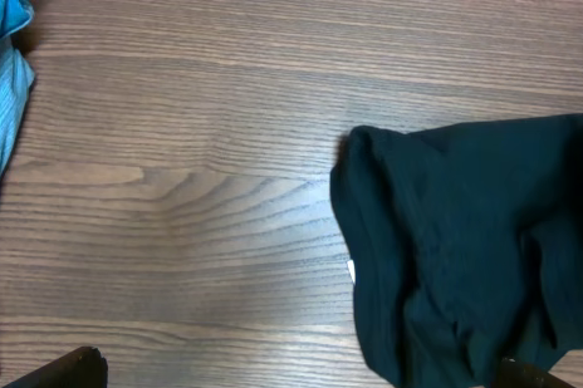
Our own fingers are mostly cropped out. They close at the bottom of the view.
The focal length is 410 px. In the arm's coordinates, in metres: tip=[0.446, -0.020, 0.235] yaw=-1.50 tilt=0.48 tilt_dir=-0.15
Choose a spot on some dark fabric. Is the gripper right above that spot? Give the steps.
Dark fabric: at (522, 221)
Going straight down, the gripper lands at: (267, 269)
Offset right in the image ≈ 0.220 m
Offset up in the image ≈ 0.043 m
Image right, in the arm's axes = (cos(yaw), sin(yaw)) = (cos(-1.50), sin(-1.50)) = (0.071, -0.997)
Image up, in the arm's axes = (-sin(yaw), cos(yaw)) = (0.997, 0.071)
Move = offset right * image right + offset up * image up = 0.220 * (0.071, -0.997) + 0.043 * (0.997, 0.071) = (0.058, -0.216) m
Goal = tip + move = (0.446, -0.020) + (0.058, -0.216) = (0.504, -0.236) m
Length of the move = sqrt(0.058^2 + (-0.216)^2) = 0.224 m
Lined up (within 0.02 m)? 0.224 >= 0.02, so no
